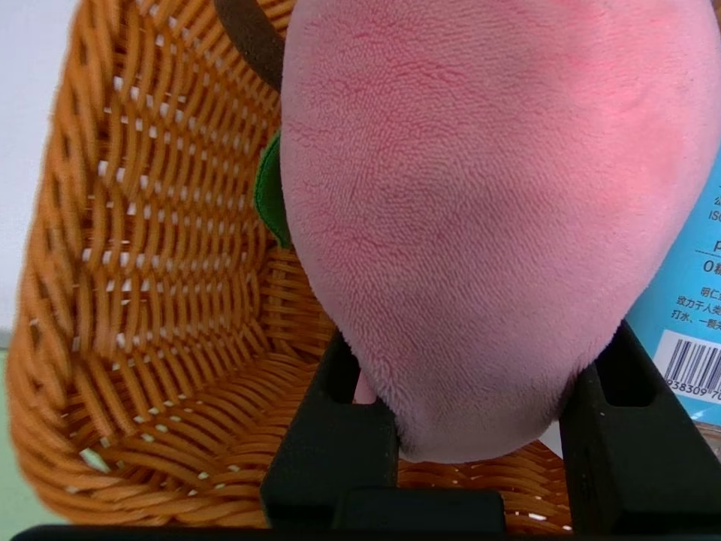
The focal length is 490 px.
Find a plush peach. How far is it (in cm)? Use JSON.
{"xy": [492, 195], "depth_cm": 6.7}
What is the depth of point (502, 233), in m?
0.07
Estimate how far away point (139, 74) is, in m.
0.14
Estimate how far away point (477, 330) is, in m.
0.07
